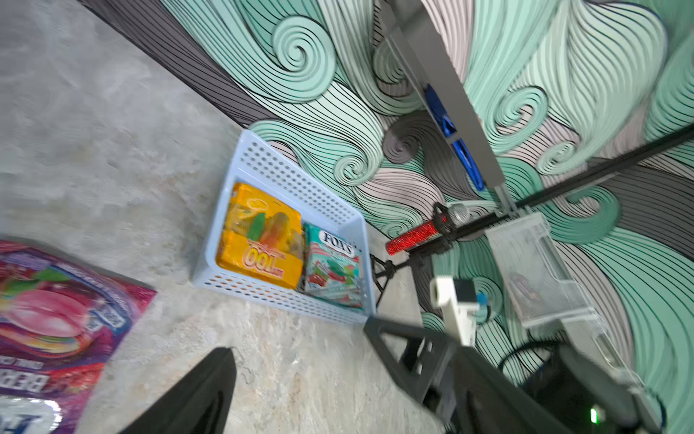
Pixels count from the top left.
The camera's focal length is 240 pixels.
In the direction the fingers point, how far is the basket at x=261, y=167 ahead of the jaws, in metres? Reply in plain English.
Depth-wise, along the approach, the basket at x=261, y=167 lies in front of the fingers by 0.414 m.
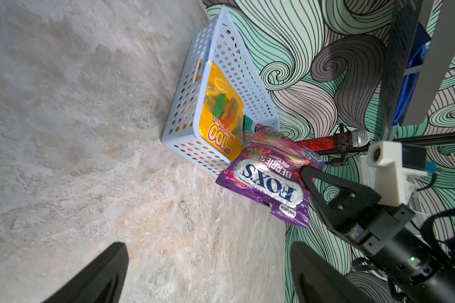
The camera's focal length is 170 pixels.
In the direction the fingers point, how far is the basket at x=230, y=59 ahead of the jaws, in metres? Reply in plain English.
Depth-wise, along the approach, the basket at x=230, y=59 lies in front of the fingers by 0.376 m.
